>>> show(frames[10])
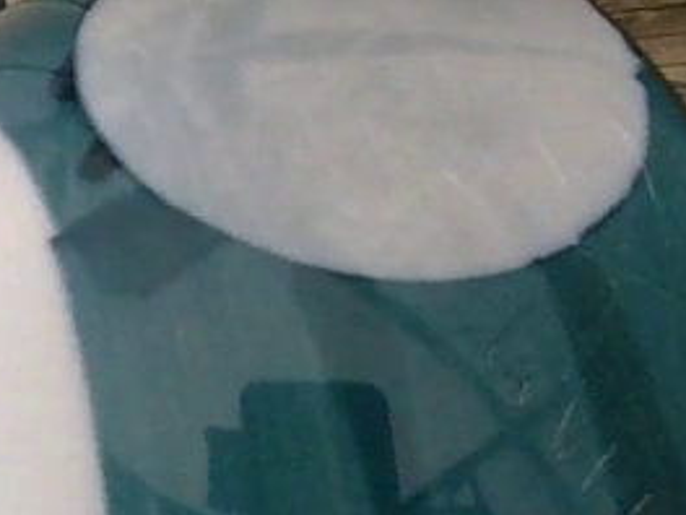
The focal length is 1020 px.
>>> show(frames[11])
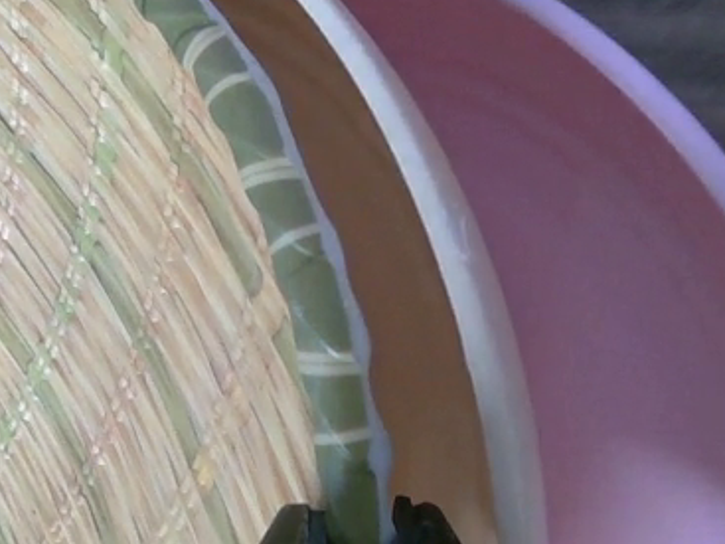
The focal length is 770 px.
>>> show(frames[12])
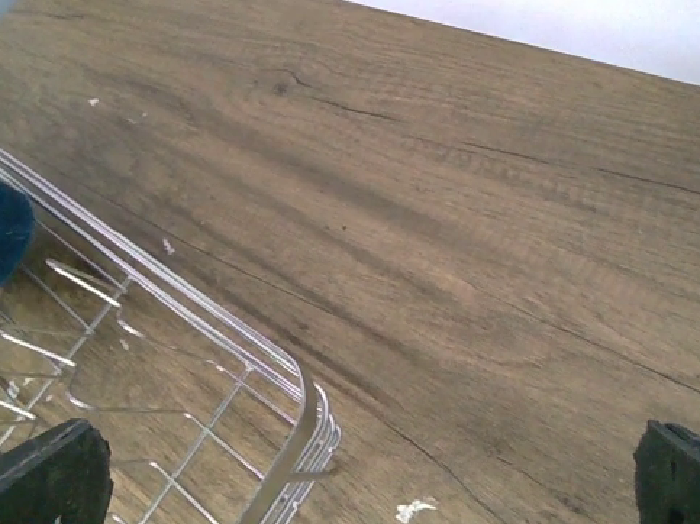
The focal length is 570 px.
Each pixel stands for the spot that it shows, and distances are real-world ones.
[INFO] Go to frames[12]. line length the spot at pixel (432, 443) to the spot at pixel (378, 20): 0.308 metres
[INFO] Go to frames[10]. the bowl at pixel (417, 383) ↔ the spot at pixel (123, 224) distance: 0.022 metres
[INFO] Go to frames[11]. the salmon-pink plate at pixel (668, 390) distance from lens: 0.137 metres
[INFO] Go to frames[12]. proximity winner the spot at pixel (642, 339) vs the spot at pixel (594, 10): The spot at pixel (642, 339)
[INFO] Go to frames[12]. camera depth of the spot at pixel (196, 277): 0.374 metres
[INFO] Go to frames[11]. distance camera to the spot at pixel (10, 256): 0.160 metres
